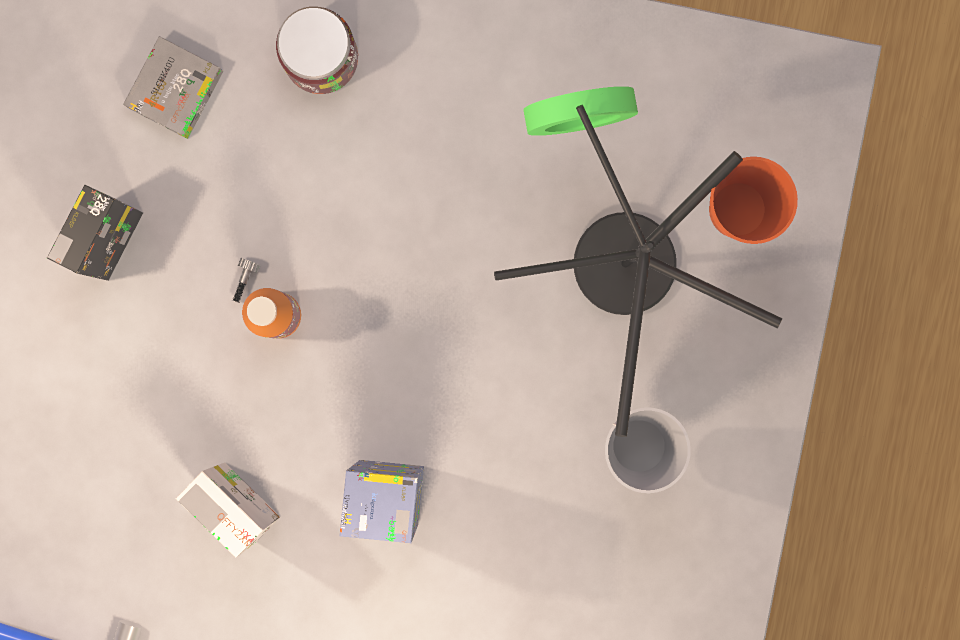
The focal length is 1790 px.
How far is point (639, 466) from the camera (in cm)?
190.9
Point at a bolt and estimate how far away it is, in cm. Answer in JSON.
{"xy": [245, 276], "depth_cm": 198.8}
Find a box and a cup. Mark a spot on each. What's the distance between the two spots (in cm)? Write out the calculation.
Box: pixel (94, 234), depth ~ 184.6 cm
Cup: pixel (648, 451), depth ~ 191.0 cm
Offset across the image ~ 62.1 cm
Depth offset = 191.0 - 184.6 = 6.4 cm
Distance = sqrt(offset across the image**2 + depth offset**2) = sqrt(62.1**2 + 6.4**2) = 62.4 cm
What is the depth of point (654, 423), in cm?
189.9
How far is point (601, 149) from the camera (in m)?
1.71
